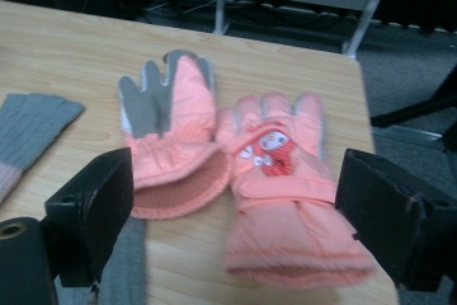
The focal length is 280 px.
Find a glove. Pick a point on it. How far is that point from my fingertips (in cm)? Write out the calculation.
Where the fingertips would meet: at (229, 168), depth ≈ 11.2 cm
Glove: at (295, 250), depth ≈ 16.1 cm
Forward = object depth - fingertip depth = 16.1 - 11.2 = 4.9 cm
Right of the fingertips ≈ 4.2 cm
Down from the fingertips ≈ 5.1 cm
Straight-line distance = √(forward² + right² + down²) = √(4.9² + 4.2² + 5.1²) = 8.2 cm
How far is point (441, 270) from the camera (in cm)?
6.6
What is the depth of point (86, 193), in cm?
6.6
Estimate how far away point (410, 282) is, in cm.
6.8
